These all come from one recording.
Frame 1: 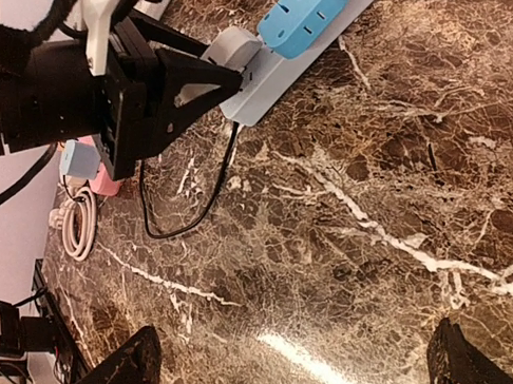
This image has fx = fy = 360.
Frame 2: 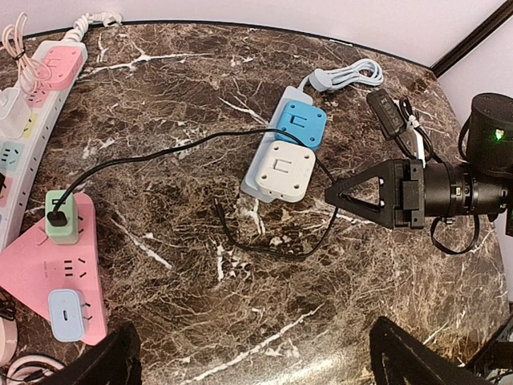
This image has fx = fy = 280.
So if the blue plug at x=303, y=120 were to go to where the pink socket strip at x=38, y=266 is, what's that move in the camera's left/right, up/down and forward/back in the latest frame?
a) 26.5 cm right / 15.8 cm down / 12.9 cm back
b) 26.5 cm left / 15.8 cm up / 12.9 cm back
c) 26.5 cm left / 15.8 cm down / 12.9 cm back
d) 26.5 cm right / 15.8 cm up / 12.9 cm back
c
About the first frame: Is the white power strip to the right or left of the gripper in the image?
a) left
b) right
a
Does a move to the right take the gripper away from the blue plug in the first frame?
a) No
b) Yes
a
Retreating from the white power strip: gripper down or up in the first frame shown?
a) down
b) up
a
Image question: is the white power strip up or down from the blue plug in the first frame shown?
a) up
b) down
b
